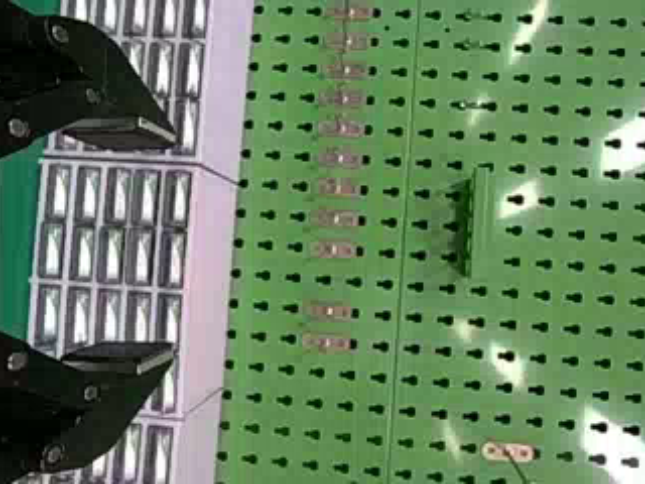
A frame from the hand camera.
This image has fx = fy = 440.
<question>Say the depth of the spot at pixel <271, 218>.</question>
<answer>approx. 74.9 centimetres</answer>
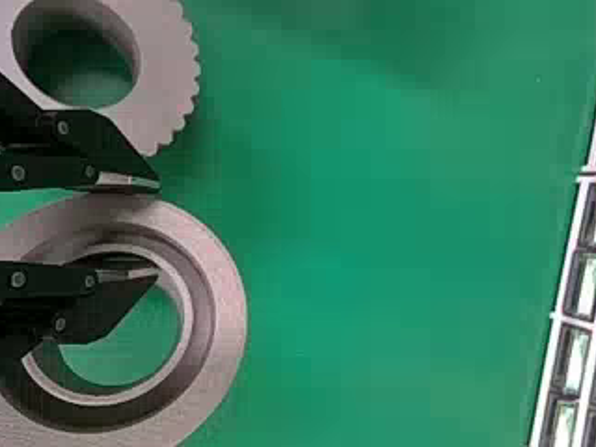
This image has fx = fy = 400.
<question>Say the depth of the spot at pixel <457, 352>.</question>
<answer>approx. 37.8 centimetres</answer>
